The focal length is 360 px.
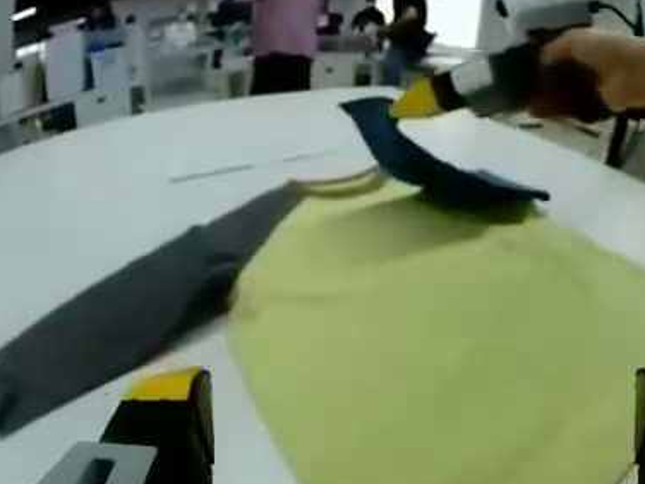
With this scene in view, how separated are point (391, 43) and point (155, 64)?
158.3 centimetres

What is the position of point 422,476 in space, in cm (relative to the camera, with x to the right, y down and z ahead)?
(4.2, 12.0, 15.3)

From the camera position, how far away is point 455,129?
27.78 inches

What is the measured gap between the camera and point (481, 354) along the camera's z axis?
0.22 metres

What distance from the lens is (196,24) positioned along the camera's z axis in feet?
17.01

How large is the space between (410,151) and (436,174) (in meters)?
0.04

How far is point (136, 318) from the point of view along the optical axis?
26.1 cm

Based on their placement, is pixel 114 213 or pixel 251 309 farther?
pixel 114 213

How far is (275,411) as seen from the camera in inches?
7.73

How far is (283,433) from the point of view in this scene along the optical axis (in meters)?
0.18

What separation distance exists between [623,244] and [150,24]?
690.3 centimetres

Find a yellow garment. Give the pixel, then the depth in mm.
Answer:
[441, 349], 225 mm

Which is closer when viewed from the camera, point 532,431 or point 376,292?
point 532,431

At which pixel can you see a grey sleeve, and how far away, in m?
[115,314], 0.263 m

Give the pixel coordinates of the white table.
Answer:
[64,210]

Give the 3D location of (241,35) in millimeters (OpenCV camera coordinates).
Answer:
(-1571, -3350, 5335)

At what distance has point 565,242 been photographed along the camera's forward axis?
1.051ft

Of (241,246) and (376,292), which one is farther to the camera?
(241,246)

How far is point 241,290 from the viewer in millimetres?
285

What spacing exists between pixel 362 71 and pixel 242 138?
6.878 ft
